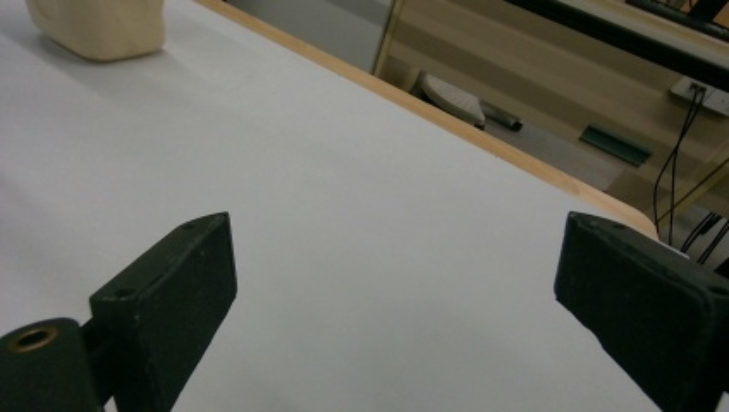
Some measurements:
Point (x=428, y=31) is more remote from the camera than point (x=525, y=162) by 92.3 cm.
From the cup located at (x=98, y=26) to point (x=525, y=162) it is 44.7 cm.
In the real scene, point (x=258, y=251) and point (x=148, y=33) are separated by 25.2 cm, point to point.
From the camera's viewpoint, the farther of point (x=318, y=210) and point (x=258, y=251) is point (x=318, y=210).
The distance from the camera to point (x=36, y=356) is 5.3 cm.
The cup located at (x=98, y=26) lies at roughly 29.6 cm from the camera.
